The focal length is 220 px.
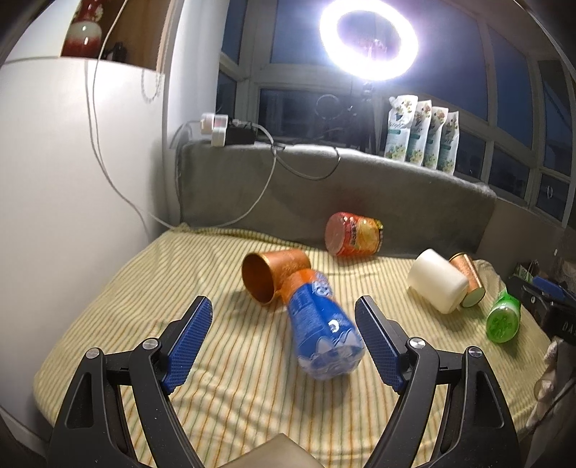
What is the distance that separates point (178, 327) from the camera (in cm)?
8.3

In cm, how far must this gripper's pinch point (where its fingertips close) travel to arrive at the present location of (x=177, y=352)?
7.4

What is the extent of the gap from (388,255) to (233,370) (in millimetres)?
410

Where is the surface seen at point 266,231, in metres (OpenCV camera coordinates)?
(-0.041, -0.018, 0.496)

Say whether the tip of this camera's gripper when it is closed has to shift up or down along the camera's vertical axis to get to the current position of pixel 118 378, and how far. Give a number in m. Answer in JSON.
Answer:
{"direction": "down", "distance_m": 0.019}

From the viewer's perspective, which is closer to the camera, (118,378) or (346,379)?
(118,378)

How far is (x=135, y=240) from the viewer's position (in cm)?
41.4

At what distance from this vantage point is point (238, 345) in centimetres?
22.9

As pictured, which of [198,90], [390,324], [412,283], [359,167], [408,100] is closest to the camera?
[390,324]

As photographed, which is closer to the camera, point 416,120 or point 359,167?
point 359,167

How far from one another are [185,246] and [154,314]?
7.50 inches

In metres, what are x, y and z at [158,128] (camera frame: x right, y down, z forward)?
(-0.301, -0.267, 0.421)

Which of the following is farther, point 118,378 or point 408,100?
point 408,100

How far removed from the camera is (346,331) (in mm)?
182

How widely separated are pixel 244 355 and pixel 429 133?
0.748 meters

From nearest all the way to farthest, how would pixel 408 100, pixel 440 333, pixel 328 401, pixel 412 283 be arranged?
pixel 328 401 < pixel 440 333 < pixel 412 283 < pixel 408 100

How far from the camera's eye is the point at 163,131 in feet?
1.447

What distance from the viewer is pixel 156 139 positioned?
1.395 feet

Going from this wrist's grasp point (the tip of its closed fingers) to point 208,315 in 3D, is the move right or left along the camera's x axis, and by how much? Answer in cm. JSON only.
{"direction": "left", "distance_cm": 4.1}

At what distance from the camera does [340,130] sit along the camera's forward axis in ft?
1.681

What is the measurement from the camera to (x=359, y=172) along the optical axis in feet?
1.407

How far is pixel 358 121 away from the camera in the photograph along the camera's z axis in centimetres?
47.6

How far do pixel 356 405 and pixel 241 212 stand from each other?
16.95 inches

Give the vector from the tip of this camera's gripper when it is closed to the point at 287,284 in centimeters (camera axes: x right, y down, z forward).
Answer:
(0.5, 2.0, 13.7)

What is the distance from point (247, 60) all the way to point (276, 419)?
1.371 metres

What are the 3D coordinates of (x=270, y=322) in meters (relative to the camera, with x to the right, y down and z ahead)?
(-0.017, 0.106, 0.271)

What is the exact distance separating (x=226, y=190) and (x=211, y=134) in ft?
0.436
